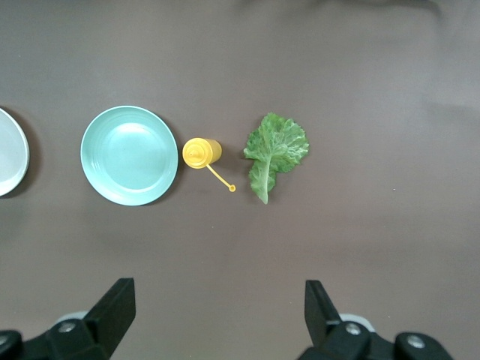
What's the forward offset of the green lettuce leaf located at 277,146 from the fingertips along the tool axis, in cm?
41.2
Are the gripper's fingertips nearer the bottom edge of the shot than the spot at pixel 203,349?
no
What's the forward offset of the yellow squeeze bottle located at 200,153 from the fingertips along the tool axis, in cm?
28.9
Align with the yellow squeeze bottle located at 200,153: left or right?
left
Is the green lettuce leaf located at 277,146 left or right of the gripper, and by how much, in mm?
right: 85
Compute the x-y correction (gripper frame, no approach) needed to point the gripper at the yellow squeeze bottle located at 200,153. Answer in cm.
left: 4.9 / up: 6.9
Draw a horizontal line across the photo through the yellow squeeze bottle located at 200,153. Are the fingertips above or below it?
below
